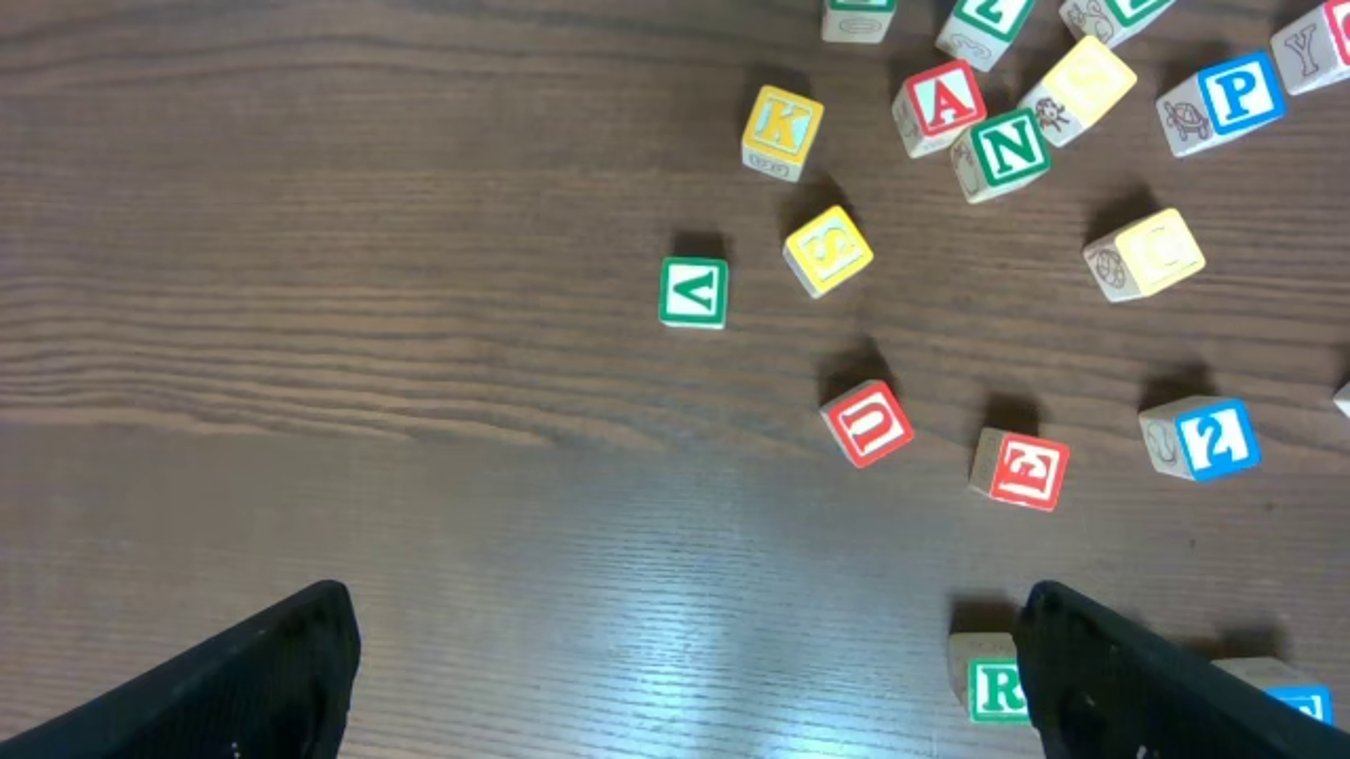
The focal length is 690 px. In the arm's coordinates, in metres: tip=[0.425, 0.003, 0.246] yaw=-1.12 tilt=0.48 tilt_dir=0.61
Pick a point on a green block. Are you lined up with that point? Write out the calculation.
Green block: at (697, 287)
Going straight down, the gripper lands at: (718, 457)
Error right in the image: about -0.011 m
Error up in the image: about 0.081 m
Image right, in the arm's axes = (cos(yaw), sin(yaw)) = (cos(-1.12), sin(-1.12)) = (0.436, -0.900)
Image up, in the arm's axes = (-sin(yaw), cos(yaw)) = (0.900, 0.436)
Move = error right * image right + error up * image up = -0.011 * (0.436, -0.900) + 0.081 * (0.900, 0.436) = (0.068, 0.045) m
Goal = tip + move = (0.425, 0.003) + (0.068, 0.045) = (0.493, 0.048) m
Length of the move = sqrt(0.068^2 + 0.045^2) = 0.082 m
Lined up (within 0.02 m)? 0.082 >= 0.02, so no
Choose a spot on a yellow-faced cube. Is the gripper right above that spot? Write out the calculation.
Yellow-faced cube: at (827, 251)
Going straight down, the gripper lands at: (718, 457)
Error right in the image: about 0.049 m
Error up in the image: about 0.097 m
Image right, in the arm's axes = (cos(yaw), sin(yaw)) = (cos(-1.12), sin(-1.12)) = (0.436, -0.900)
Image up, in the arm's axes = (-sin(yaw), cos(yaw)) = (0.900, 0.436)
Move = error right * image right + error up * image up = 0.049 * (0.436, -0.900) + 0.097 * (0.900, 0.436) = (0.109, -0.002) m
Goal = tip + move = (0.425, 0.003) + (0.109, -0.002) = (0.534, 0.001) m
Length of the move = sqrt(0.109^2 + (-0.002)^2) = 0.109 m
Lined up (within 0.02 m)? 0.109 >= 0.02, so no
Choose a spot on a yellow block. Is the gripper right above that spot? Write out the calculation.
Yellow block: at (1089, 81)
Going straight down, the gripper lands at: (718, 457)
Error right in the image: about 0.162 m
Error up in the image: about 0.172 m
Image right, in the arm's axes = (cos(yaw), sin(yaw)) = (cos(-1.12), sin(-1.12)) = (0.436, -0.900)
Image up, in the arm's axes = (-sin(yaw), cos(yaw)) = (0.900, 0.436)
Move = error right * image right + error up * image up = 0.162 * (0.436, -0.900) + 0.172 * (0.900, 0.436) = (0.225, -0.071) m
Goal = tip + move = (0.425, 0.003) + (0.225, -0.071) = (0.650, -0.068) m
Length of the move = sqrt(0.225^2 + (-0.071)^2) = 0.236 m
Lined up (within 0.02 m)? 0.236 >= 0.02, so no
